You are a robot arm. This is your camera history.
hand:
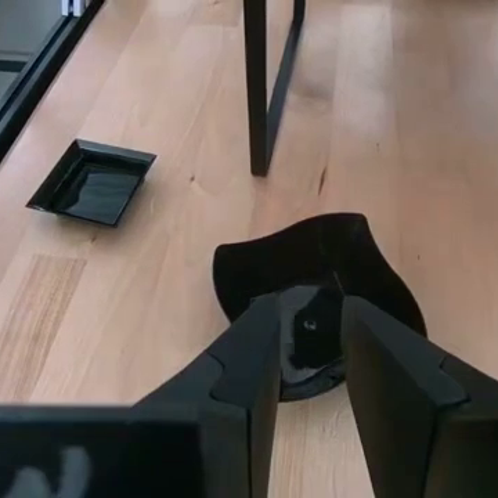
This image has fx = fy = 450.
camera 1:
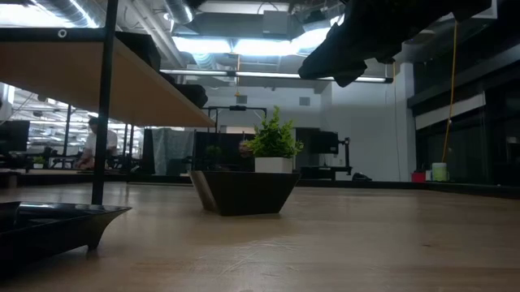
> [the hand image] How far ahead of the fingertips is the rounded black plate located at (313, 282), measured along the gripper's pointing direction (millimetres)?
110
